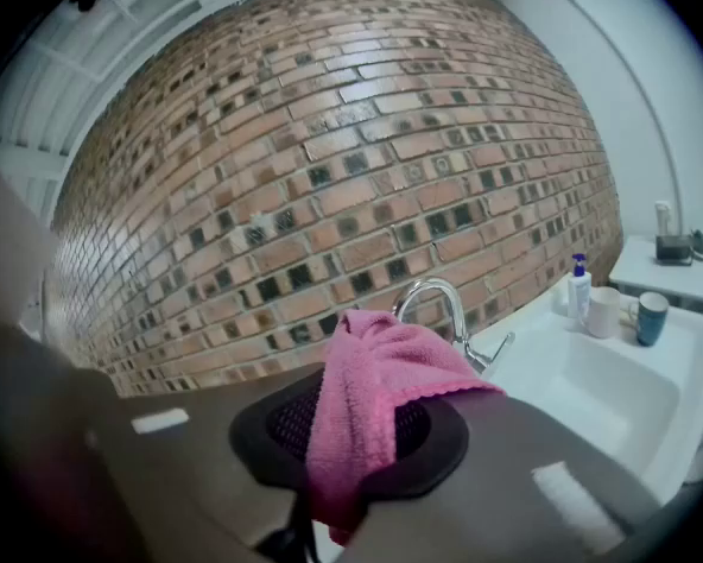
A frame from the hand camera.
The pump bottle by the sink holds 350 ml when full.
please estimate depth for point (340, 166)
about 0.326 m
How much distance separates the camera from the faucet located at (456, 314)?
about 0.308 m
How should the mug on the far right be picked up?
Grip it gently by its handle or around its sides, and keep it upright in case there is liquid inside.
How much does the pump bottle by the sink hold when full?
It holds 350 ml when full.
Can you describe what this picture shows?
A dark gripper holds a pink cloth in front of a curved metal faucet and a white sink, with two mugs and a pump bottle on the sink's edge and a brick wall behind.
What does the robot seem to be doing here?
It seems to be moving a pink cloth near a sink.
In this picture, how far from the camera is point (259, 147)?
about 0.312 m
